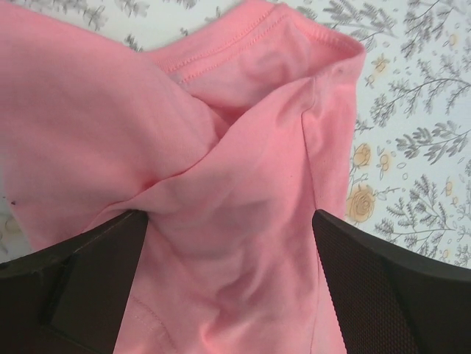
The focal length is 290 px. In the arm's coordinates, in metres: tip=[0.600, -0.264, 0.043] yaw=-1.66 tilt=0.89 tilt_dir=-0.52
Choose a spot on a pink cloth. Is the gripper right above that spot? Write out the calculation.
Pink cloth: pixel (218, 132)
Spot straight below the gripper: (216, 210)
Gap right in the image ≈ 0.001 m
Gap up in the image ≈ 0.042 m
Image right, in the arm's axes = (cos(yaw), sin(yaw)) = (cos(-1.66), sin(-1.66)) = (-0.089, -0.996)
Image up, in the arm's axes = (-sin(yaw), cos(yaw)) = (0.996, -0.089)
Move = gap right × image right + gap up × image up = 0.001 × (-0.089, -0.996) + 0.042 × (0.996, -0.089) = (0.042, -0.005) m
Target = tip + move = (0.600, -0.264) + (0.042, -0.005) = (0.642, -0.269) m
Length of the move = √(0.042² + (-0.005)²) = 0.042 m
Lined up (within 0.02 m)? 0.042 ≥ 0.02, so no
